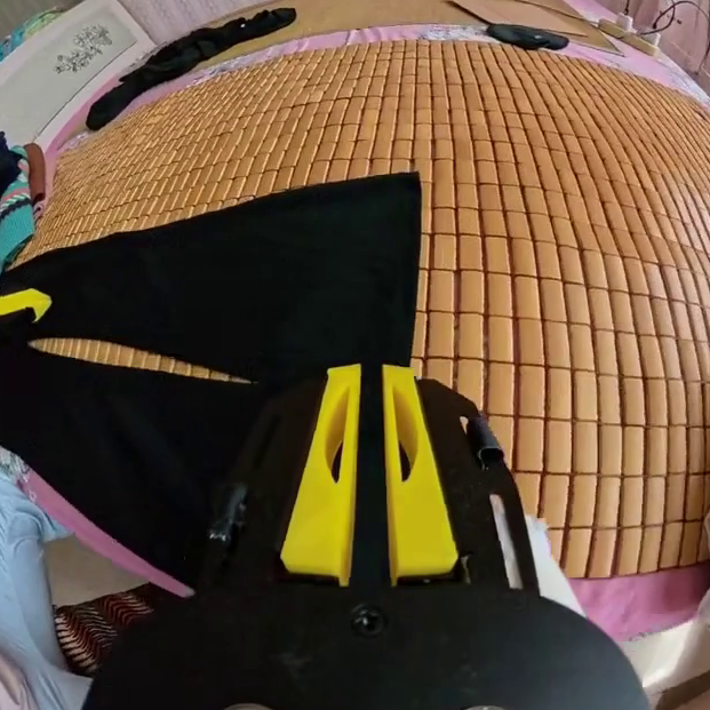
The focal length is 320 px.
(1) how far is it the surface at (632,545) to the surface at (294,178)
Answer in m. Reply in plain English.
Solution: It's about 0.449 metres.
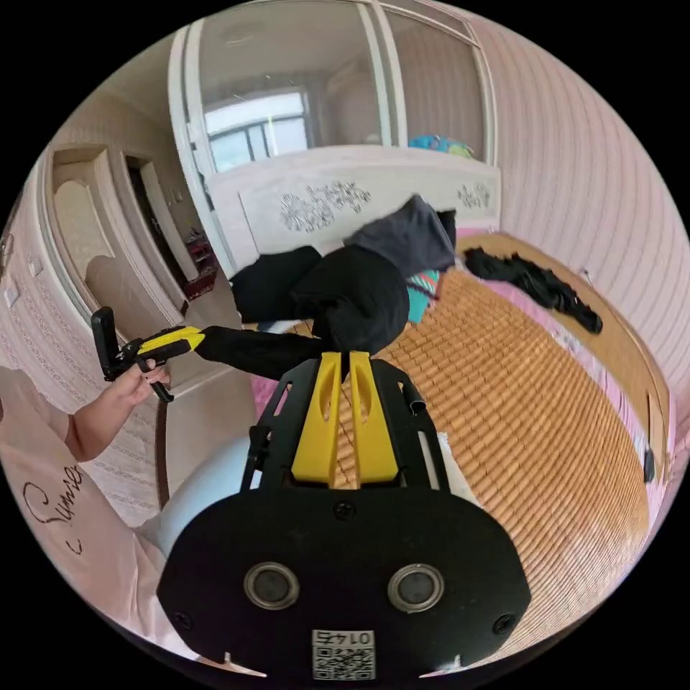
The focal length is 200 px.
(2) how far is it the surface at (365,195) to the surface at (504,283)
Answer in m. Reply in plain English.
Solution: It's about 0.676 metres.
